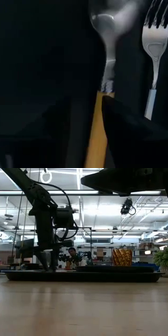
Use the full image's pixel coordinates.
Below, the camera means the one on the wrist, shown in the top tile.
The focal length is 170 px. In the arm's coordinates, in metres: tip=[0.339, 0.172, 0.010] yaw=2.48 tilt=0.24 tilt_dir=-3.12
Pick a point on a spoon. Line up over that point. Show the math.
Spoon: pixel (111, 15)
Going straight down, the gripper lands at: (81, 94)
Offset right in the picture ≈ 0.014 m
Offset up in the picture ≈ 0.055 m
Picture right, in the arm's axes = (cos(yaw), sin(yaw)) = (cos(2.48), sin(2.48)) = (-0.789, 0.614)
Picture up, in the arm's axes = (-sin(yaw), cos(yaw)) = (-0.614, -0.789)
Move = offset right × picture right + offset up × picture up = 0.014 × (-0.789, 0.614) + 0.055 × (-0.614, -0.789) = (-0.045, -0.035) m
Target = tip + move = (0.339, 0.172) + (-0.045, -0.035) = (0.294, 0.137) m
Length of the move = √((-0.045)² + (-0.035)²) = 0.057 m
Lined up before the move (within 0.02 m)? 0.057 ≥ 0.02, so no
